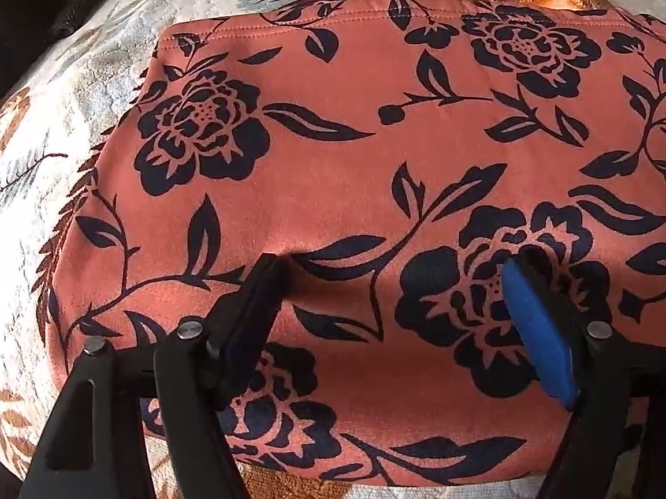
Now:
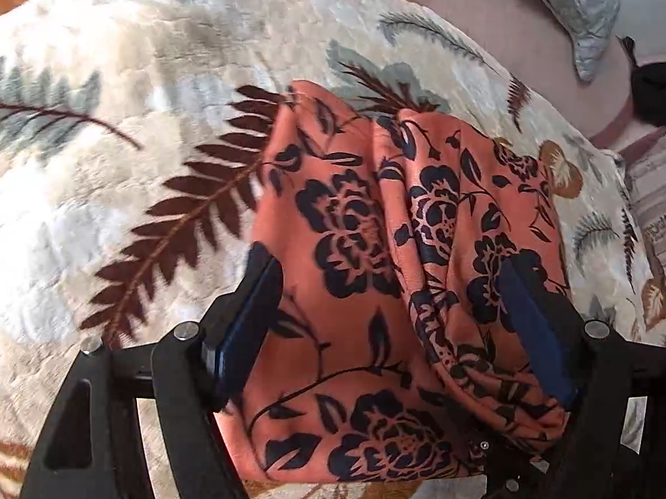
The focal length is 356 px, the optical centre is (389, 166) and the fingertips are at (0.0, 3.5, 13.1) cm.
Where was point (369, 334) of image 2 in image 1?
[188, 232]
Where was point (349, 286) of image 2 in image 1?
[170, 180]
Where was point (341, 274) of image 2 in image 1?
[160, 169]
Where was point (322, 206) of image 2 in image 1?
[163, 113]
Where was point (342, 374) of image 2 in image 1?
[150, 285]
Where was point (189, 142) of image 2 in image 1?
[96, 133]
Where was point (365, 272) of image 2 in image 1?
[191, 159]
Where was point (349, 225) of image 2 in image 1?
[181, 117]
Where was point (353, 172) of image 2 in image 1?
[208, 69]
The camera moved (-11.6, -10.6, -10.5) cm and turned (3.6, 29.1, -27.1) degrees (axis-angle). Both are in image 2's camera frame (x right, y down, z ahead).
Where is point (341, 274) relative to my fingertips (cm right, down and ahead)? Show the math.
Same point in image 1: (160, 169)
Lens distortion: too large to triangulate
Depth by eye ≈ 17.6 cm
Right of the camera ≈ -2.4 cm
Down from the camera ≈ 5.6 cm
From the fingertips = (right, down, depth) - fingertips = (-2.4, 5.6, 17.6) - (0.0, 3.5, 13.1) = (-2.4, 2.1, 4.5) cm
If I closed now, would that point be between the fingertips? no
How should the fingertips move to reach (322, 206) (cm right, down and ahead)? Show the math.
Same point in image 1: (163, 113)
Lens distortion: too large to triangulate
Depth by eye ≈ 19.0 cm
Right of the camera = (x - centre x) × depth / focal length = (322 - 389) × 19.0 / 356 = -3.6 cm
Down from the camera = (y - centre y) × depth / focal length = (206 - 166) × 19.0 / 356 = 2.1 cm
From the fingertips = (right, down, depth) - fingertips = (-3.6, 2.1, 19.0) - (0.0, 3.5, 13.1) = (-3.6, -1.4, 5.9) cm
If I closed now, would that point be between the fingertips? no
